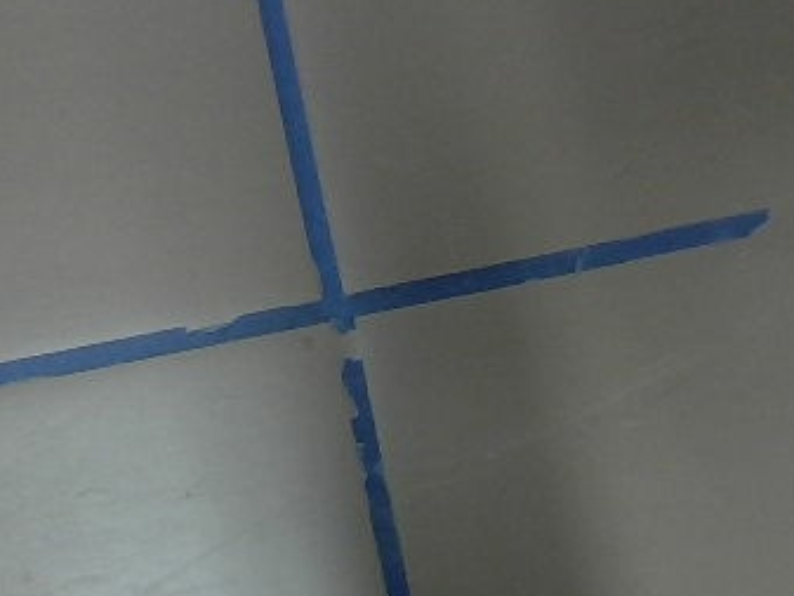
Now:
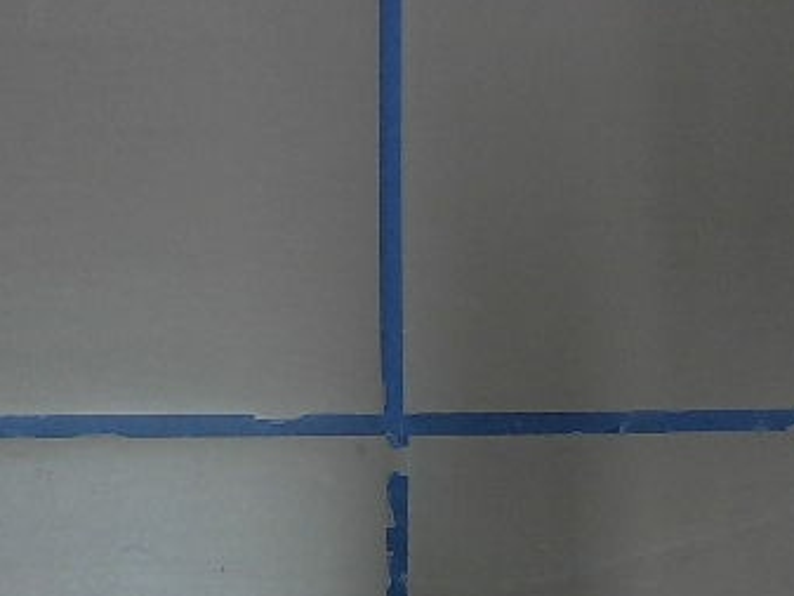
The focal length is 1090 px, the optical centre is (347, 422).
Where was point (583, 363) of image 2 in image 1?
[525, 204]
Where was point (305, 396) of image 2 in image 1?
[236, 297]
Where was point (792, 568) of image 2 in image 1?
[782, 378]
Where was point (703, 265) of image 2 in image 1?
[634, 72]
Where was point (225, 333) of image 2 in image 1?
[137, 245]
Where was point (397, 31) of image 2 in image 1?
out of view
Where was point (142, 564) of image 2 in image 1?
[102, 506]
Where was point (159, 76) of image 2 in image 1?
out of view
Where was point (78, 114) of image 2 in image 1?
out of view
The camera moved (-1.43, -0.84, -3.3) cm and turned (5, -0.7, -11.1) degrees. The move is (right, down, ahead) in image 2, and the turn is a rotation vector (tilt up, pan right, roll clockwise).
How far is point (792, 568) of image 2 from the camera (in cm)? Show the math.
Same point in image 1: (782, 378)
Lens distortion: small
Without the rotation = (782, 378) rotated by (-5, 0.7, 11.1) degrees = (790, 559)
Parallax in y = 559 - 568 = -9 px, too small to triangulate
Depth by eye ≈ 49.7 cm
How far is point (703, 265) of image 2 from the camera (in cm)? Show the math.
Same point in image 1: (634, 72)
Lens distortion: small
Without the rotation = (634, 72) rotated by (-5, 0.7, 11.1) degrees = (694, 234)
Parallax in y = 234 - 265 = -31 px
Pixels from centre = 234 - 422 = -188 px
Depth = (focal length × move down - pixels from centre × move ahead) / parallax = (1090 × (-0.84) - (-188) × (-3.3)) / (-31) = (-915.6 - 620.4) / (-31) = -1536 / (-31) = 49.5 cm
